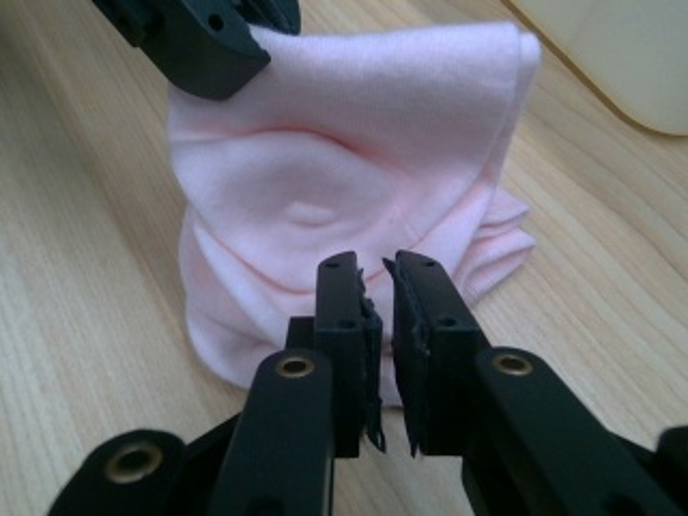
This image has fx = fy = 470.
is the light wooden tabletop located at column 11, row 267 nearer to camera compared to the soft pale-pink folded cloth located at column 345, row 203
Answer yes or no. no
Compare the depth of the surface at column 9, row 115 and the surface at column 598, row 41. Which is farther? the surface at column 598, row 41
Is the distance from the camera to the surface at column 368, row 175 smaller than the distance from the camera to the surface at column 596, row 310? Answer yes or no. yes
Check whether the surface at column 115, row 95 lies at a greater depth than the surface at column 244, row 252. Answer yes or no. yes
Need depth of the surface at column 263, row 308 from the camera. ~0.096 m
How far do you reckon the light wooden tabletop located at column 11, row 267 is from the soft pale-pink folded cloth located at column 345, row 203? ~0.093 m
